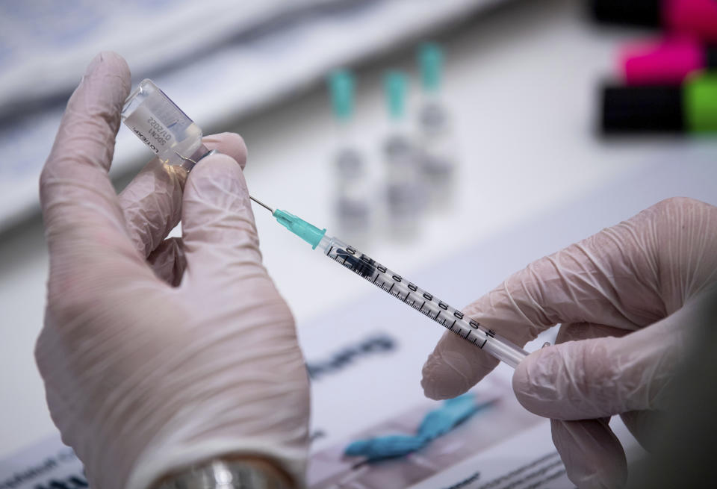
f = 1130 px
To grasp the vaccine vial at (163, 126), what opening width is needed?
1.4 cm
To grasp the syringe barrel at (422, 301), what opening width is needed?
0.6 cm
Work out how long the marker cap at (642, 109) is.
3.5 cm
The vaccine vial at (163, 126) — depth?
31.9 cm
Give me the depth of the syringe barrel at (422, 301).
34.4 cm
